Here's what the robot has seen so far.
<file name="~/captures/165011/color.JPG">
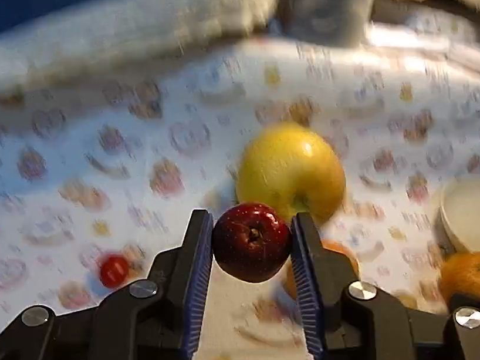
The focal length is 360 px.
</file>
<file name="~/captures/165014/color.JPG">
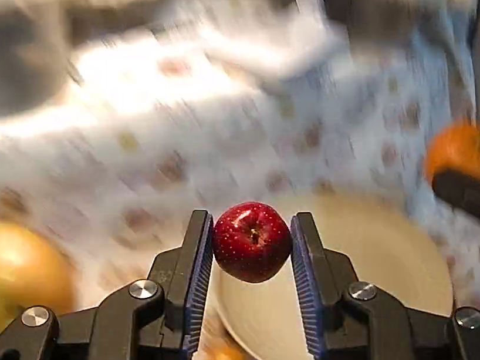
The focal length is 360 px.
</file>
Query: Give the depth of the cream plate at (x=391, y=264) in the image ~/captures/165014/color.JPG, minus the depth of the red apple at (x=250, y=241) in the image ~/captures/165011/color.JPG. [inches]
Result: 6.8 inches
